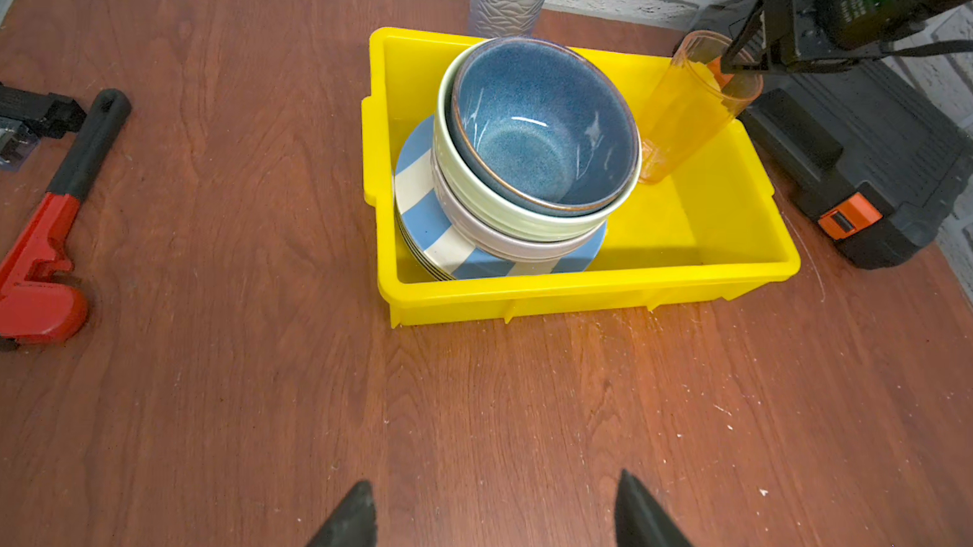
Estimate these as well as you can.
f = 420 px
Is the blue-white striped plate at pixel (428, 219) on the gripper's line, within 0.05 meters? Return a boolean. False
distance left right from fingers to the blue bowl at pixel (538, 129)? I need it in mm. Around 39 millimeters to the right.
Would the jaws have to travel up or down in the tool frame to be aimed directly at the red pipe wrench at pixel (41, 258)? To aim directly at the red pipe wrench at pixel (41, 258), the end effector must shift, in its own frame, down.
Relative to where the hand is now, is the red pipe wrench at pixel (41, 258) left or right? Left, that's it.
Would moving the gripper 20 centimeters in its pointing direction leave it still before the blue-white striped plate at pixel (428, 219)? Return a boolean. True
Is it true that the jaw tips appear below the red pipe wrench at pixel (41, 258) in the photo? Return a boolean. True.
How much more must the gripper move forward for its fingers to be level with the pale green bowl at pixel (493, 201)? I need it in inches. That'd be 7.7 inches.
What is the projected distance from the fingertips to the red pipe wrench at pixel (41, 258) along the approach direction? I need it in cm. The red pipe wrench at pixel (41, 258): 21.3 centimeters.
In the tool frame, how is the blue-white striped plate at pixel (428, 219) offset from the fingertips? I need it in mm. It's 55 millimeters to the left, 44 millimeters down and 268 millimeters forward.
